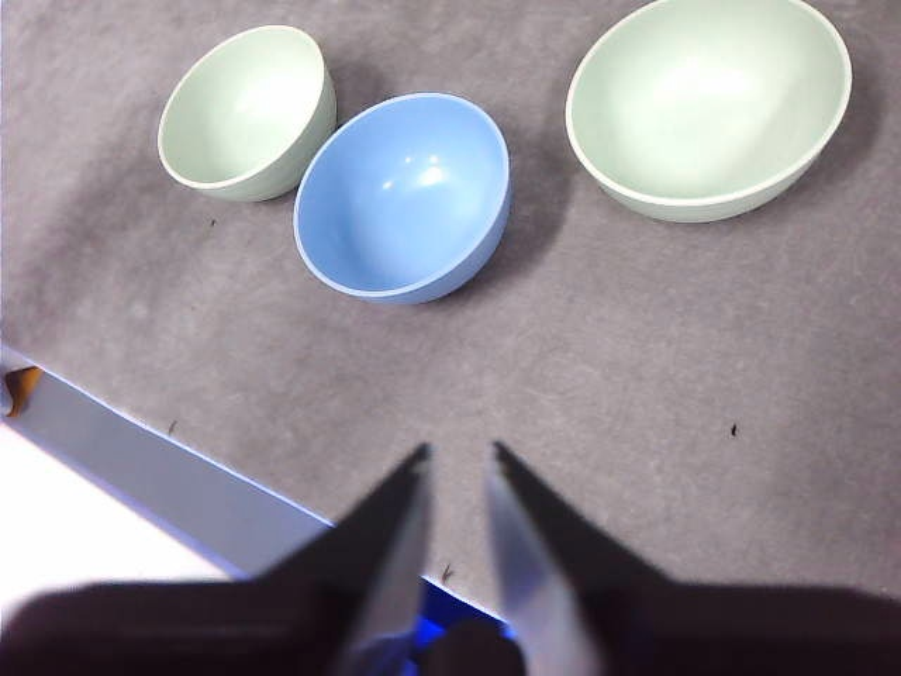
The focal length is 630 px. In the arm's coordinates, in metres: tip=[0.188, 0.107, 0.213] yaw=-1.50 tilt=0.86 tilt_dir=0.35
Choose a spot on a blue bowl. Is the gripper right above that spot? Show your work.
Blue bowl: pixel (401, 199)
Going straight down, the gripper lands at: (585, 566)
Gap right in the picture: about -0.102 m
Gap up in the picture: about 0.235 m
Picture right, in the arm's axes = (cos(yaw), sin(yaw)) = (cos(-1.50), sin(-1.50)) = (0.071, -0.997)
Picture up, in the arm's axes = (-sin(yaw), cos(yaw)) = (0.997, 0.071)
Move = gap right * picture right + gap up * picture up = -0.102 * (0.071, -0.997) + 0.235 * (0.997, 0.071) = (0.227, 0.118) m
New position = tip + move = (0.188, 0.107) + (0.227, 0.118) = (0.415, 0.225) m
Distance to move = sqrt(0.227^2 + 0.118^2) = 0.256 m
Lined up (within 0.02 m)? 0.256 >= 0.02, so no
